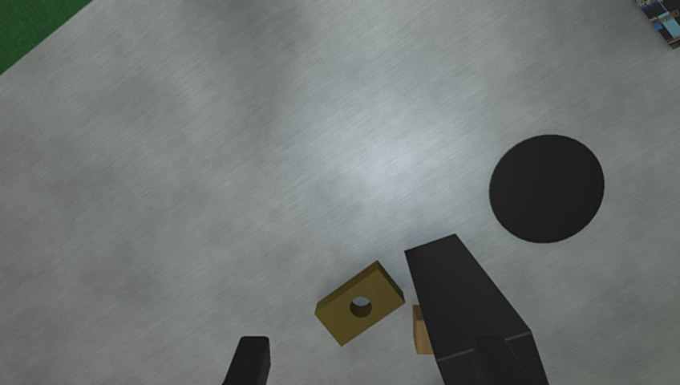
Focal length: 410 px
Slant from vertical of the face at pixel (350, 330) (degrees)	90
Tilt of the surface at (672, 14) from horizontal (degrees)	70
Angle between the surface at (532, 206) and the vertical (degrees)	90
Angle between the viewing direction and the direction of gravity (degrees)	11
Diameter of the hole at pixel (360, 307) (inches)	0.7
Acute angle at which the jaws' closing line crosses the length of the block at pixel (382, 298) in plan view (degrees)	38
